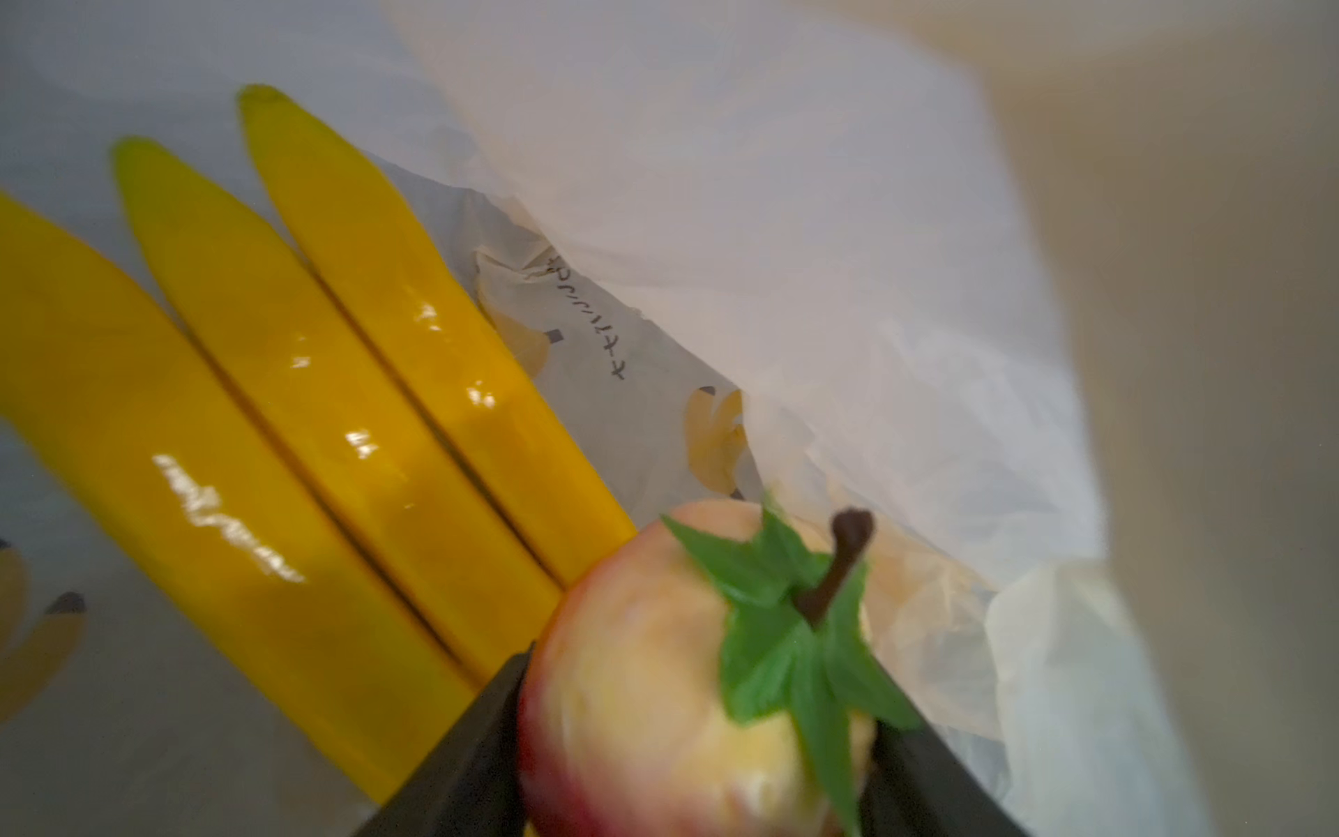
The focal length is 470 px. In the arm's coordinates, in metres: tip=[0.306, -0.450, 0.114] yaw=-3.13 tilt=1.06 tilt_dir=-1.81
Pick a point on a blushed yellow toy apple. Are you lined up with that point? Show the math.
Blushed yellow toy apple: at (637, 653)
Where the gripper would land if lowered straight down: (673, 684)
Gap right in the picture: about -0.017 m
Gap up in the picture: about 0.002 m
Picture right, in the arm's axes = (cos(yaw), sin(yaw)) = (cos(-3.13), sin(-3.13)) = (-1.000, -0.012)
Picture up, in the arm's axes = (-sin(yaw), cos(yaw)) = (0.012, -1.000)
Move = gap right * picture right + gap up * picture up = -0.017 * (-1.000, -0.012) + 0.002 * (0.012, -1.000) = (0.017, -0.002) m
New position = tip + move = (0.306, -0.450) + (0.017, -0.002) = (0.323, -0.452) m
Distance to move = sqrt(0.017^2 + (-0.002)^2) = 0.017 m
Lined up (within 0.02 m)? 0.017 < 0.02, so yes
